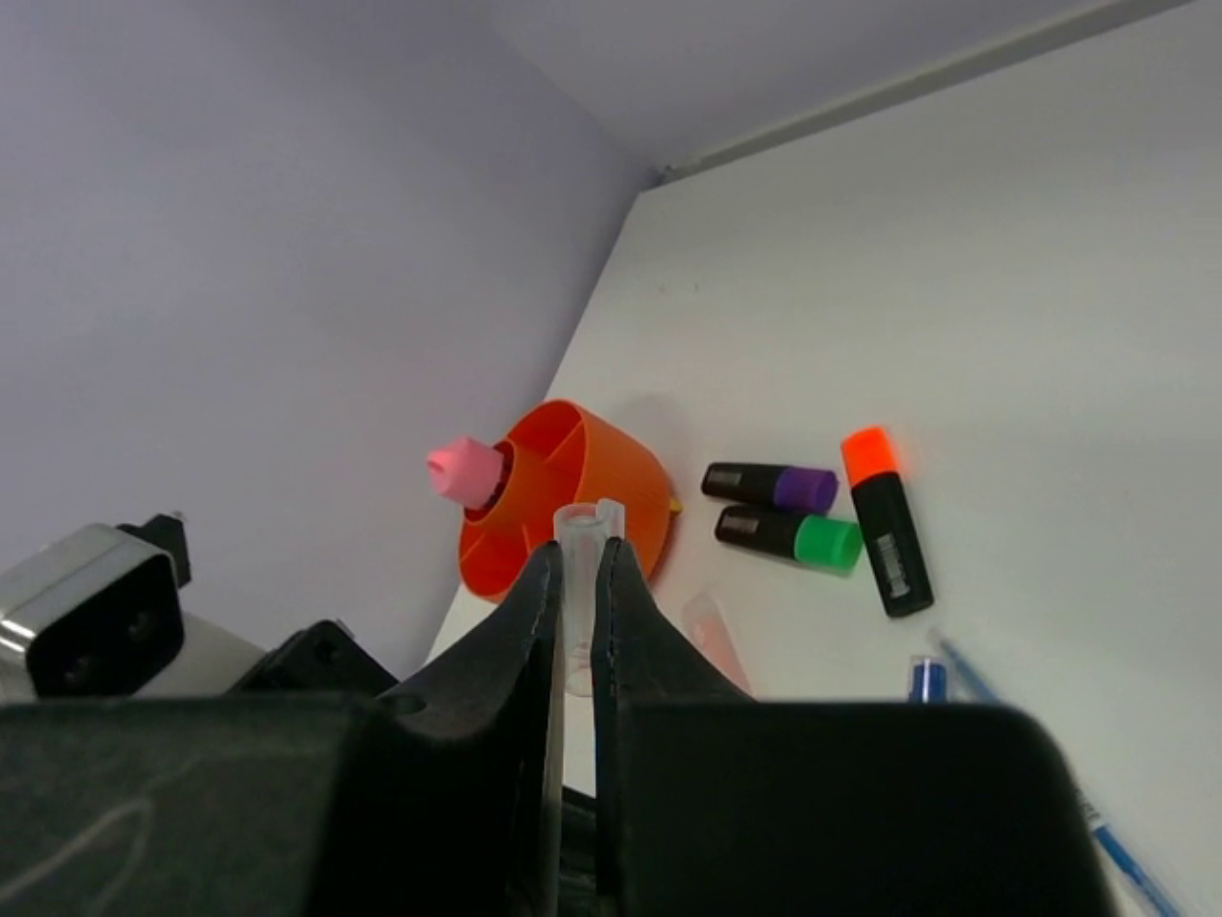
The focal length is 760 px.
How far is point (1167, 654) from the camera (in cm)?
27.3
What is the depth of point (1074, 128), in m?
0.41
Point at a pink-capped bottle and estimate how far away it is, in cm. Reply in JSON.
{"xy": [463, 469], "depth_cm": 47.1}
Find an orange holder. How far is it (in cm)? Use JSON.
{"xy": [631, 480], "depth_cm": 48.8}
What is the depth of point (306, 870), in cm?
3.0
